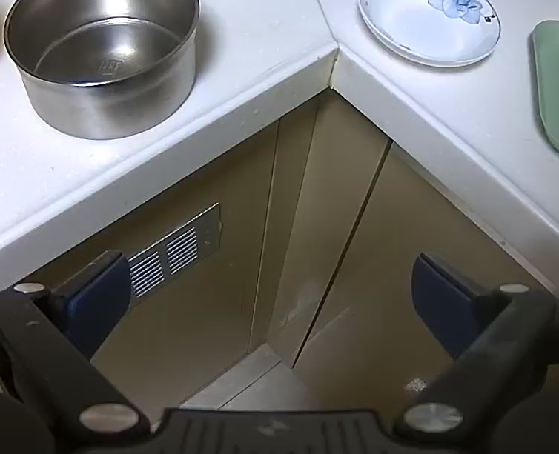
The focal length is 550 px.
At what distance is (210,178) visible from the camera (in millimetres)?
406

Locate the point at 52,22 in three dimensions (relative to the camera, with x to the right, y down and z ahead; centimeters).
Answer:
(-14.3, -12.3, 30.8)

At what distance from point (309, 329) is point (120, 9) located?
0.571 metres

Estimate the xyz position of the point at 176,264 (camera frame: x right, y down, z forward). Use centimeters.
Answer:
(-8.9, 3.3, 47.6)

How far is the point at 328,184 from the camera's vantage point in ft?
1.647

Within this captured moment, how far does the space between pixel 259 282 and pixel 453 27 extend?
1.354ft

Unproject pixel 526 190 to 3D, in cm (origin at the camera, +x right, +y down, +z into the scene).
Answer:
(14.5, -1.7, 30.2)

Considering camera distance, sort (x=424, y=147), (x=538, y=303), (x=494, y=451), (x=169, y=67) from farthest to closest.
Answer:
(x=424, y=147) > (x=169, y=67) > (x=538, y=303) > (x=494, y=451)

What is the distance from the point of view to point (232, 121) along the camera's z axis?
1.055ft

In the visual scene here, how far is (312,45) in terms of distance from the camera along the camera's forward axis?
1.130ft

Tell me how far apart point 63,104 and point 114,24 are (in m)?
0.099

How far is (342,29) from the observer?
35.5cm

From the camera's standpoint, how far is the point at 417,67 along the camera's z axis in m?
0.344

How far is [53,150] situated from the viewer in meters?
0.288

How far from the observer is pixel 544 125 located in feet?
1.059

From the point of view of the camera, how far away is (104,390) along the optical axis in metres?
0.070

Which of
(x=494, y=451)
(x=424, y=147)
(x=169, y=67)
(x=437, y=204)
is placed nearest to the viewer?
(x=494, y=451)

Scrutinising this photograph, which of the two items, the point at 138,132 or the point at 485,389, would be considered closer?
the point at 485,389

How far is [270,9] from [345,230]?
0.241 m

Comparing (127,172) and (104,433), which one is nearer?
(104,433)

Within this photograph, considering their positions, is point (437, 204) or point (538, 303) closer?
point (538, 303)

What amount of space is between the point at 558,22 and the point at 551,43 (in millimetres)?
18

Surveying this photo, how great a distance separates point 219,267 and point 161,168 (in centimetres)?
25.8
